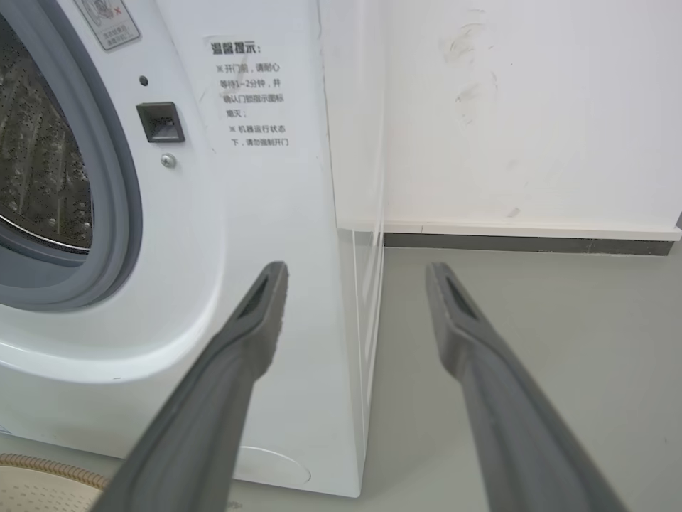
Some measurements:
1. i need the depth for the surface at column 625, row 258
80.1 cm
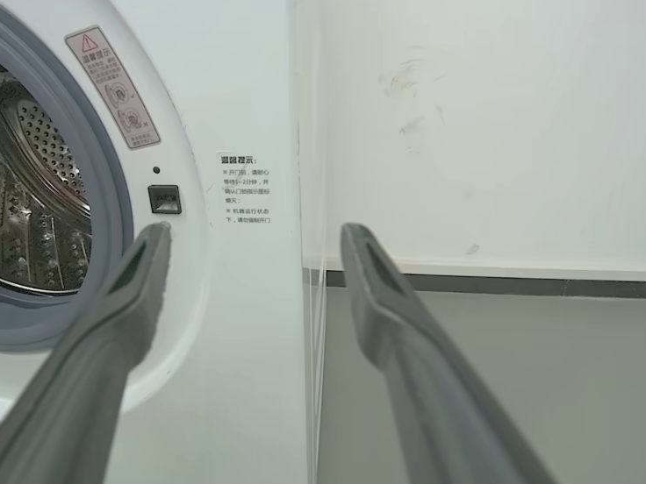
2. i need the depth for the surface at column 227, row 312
32.3 cm
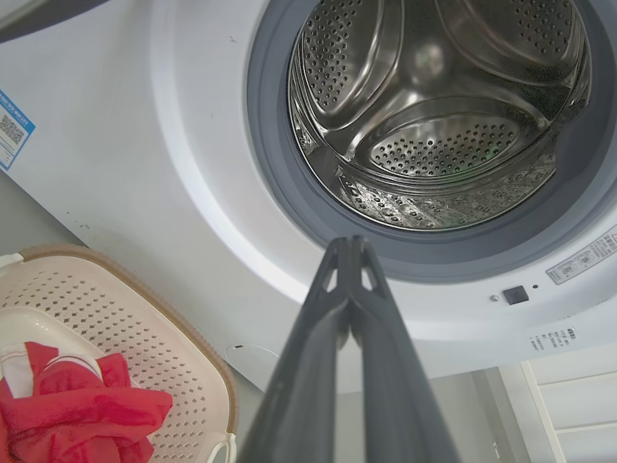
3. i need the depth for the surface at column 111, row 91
33.9 cm
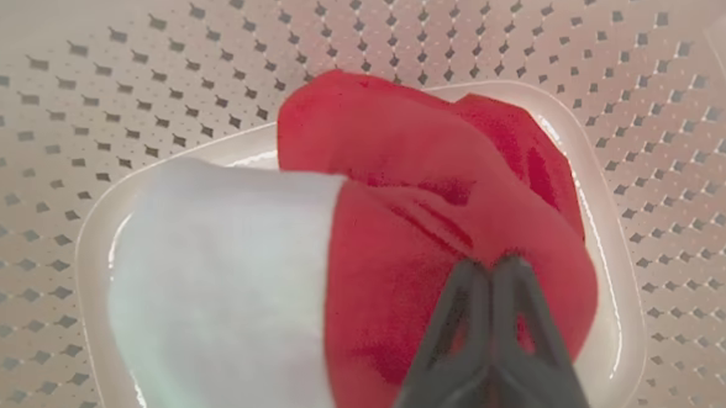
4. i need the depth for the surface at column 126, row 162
30.6 cm
